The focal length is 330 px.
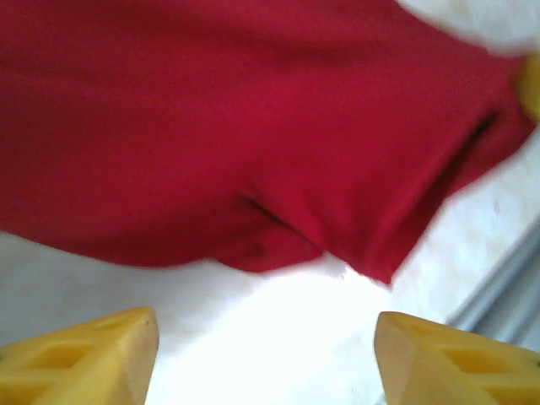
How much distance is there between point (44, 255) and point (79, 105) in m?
0.07

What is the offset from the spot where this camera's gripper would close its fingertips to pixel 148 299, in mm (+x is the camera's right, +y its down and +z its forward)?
(-59, 13, 72)

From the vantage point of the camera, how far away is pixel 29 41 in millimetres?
164

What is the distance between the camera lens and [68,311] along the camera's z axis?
0.15 m

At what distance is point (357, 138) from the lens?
181 mm

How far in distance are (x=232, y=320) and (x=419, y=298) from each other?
4.84 inches

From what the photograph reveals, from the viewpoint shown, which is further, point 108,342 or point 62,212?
point 62,212

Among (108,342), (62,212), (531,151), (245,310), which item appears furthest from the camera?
(531,151)

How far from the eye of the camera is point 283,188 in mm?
181

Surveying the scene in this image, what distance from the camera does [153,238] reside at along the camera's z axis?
0.552ft

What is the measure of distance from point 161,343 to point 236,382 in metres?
0.04

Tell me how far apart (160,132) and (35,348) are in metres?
0.12

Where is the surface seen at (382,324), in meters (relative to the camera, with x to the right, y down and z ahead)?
(0.032, 0.032, 0.090)

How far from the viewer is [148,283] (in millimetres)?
167

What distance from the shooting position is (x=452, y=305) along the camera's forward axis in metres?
0.22

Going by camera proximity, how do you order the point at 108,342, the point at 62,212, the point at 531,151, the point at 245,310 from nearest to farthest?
the point at 108,342, the point at 62,212, the point at 245,310, the point at 531,151

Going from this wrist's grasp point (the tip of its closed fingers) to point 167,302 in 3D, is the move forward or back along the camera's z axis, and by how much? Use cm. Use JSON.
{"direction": "forward", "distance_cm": 7.4}

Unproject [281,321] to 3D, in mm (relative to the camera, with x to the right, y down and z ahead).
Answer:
(9, 64, 184)

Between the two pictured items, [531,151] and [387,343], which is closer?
[387,343]

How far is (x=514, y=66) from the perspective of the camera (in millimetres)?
169

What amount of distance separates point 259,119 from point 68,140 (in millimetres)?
96

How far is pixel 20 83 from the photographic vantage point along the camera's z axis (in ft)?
0.53

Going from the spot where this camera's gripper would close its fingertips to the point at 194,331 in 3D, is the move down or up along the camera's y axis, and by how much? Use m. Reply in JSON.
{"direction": "down", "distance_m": 0.030}

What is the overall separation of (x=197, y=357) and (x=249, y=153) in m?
0.11

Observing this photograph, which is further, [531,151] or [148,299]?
[531,151]

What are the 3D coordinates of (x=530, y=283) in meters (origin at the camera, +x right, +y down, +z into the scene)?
(0.196, 0.058, 0.242)

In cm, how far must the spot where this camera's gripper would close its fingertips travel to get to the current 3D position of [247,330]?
9.1
